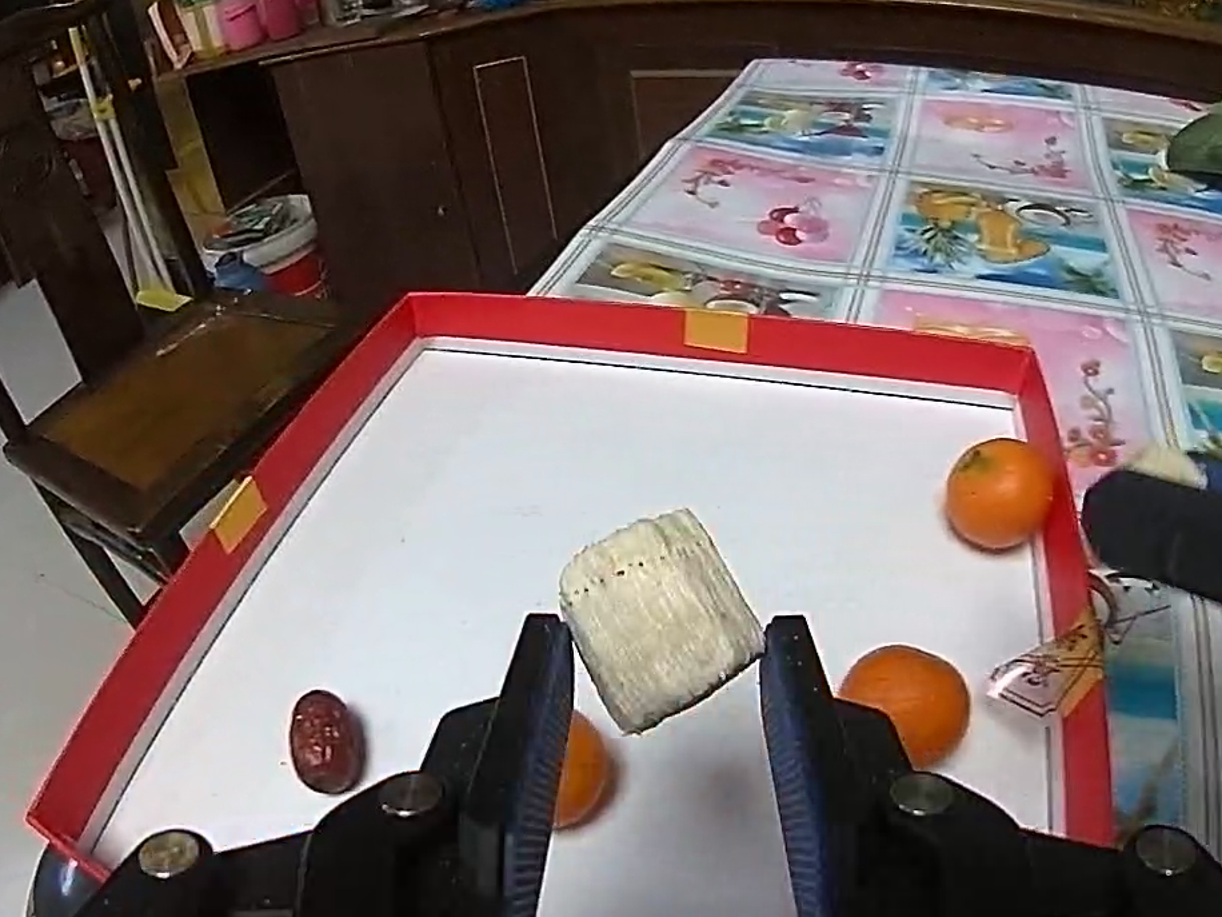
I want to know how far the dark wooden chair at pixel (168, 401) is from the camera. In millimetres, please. Approximately 873 mm.
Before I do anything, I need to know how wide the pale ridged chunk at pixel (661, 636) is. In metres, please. Somewhere near 0.024 m.
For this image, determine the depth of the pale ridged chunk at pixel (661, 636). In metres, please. 0.111 m, roughly.
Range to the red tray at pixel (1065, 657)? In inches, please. It's roughly 7.3 in from the lens.
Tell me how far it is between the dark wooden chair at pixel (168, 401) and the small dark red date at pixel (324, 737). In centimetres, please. Estimated: 86.7 cm.
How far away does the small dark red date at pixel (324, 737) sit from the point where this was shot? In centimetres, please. It's about 18.7 cm away.
